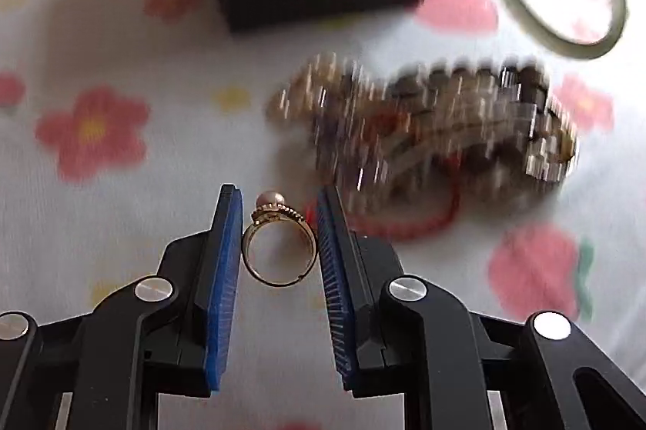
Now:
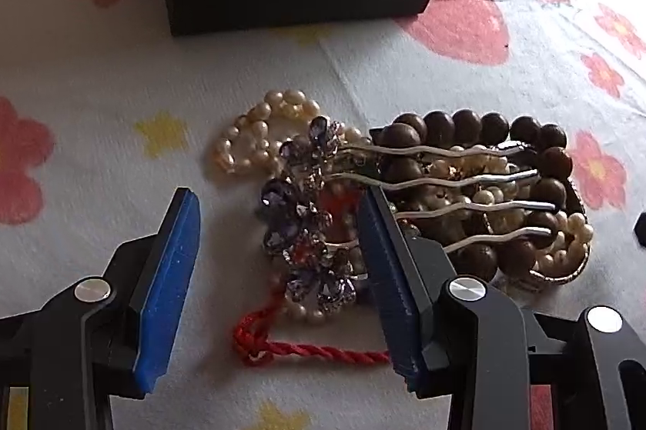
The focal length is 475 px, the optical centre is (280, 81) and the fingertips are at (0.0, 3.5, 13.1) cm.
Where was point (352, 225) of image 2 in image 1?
[379, 140]
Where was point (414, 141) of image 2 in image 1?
[422, 90]
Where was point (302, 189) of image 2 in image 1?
[339, 123]
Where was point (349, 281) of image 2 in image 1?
[381, 179]
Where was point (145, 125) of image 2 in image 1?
[218, 95]
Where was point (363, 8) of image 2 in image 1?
out of view
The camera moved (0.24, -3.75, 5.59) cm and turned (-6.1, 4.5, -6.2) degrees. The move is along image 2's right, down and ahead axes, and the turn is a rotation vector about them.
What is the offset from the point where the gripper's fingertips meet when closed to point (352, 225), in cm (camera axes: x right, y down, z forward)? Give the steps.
Same point in image 1: (379, 140)
Lens distortion: small
With the camera's turn undone = (379, 140) rotated by (6.1, -4.5, 6.2) degrees = (336, 97)
Parallax in y = 97 - 225 = -128 px
Pixels from centre = 97 - 81 = 16 px
Depth = (focal length · move down - pixels from centre · move ahead) / parallax = (475 · (-3.75) - 16 · 5.59) / (-128) = (-1781.25 - 89.44) / (-128) = -1870.69 / (-128) = 14.6 cm
Right of the camera ≈ 2.3 cm
Down from the camera ≈ 4.6 cm
From the fingertips = (right, down, depth) - fingertips = (2.3, 4.6, 14.6) - (0.0, 3.5, 13.1) = (2.3, 1.1, 1.5) cm
Between the fingers? maybe
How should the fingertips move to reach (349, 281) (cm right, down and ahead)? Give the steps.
Same point in image 1: (381, 179)
Lens distortion: too large to triangulate
Depth by eye ≈ 12.8 cm
Right of the camera ≈ 2.0 cm
Down from the camera ≈ 5.8 cm
From the fingertips = (right, down, depth) - fingertips = (2.0, 5.8, 12.8) - (0.0, 3.5, 13.1) = (2.0, 2.3, -0.3) cm
Between the fingers? no
